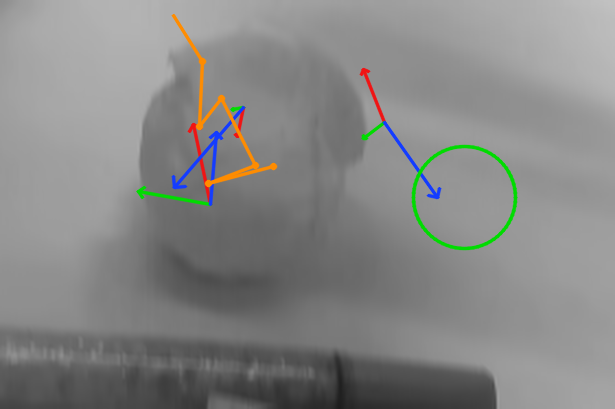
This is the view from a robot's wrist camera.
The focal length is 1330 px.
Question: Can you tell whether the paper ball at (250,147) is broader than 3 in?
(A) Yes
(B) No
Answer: (B) No

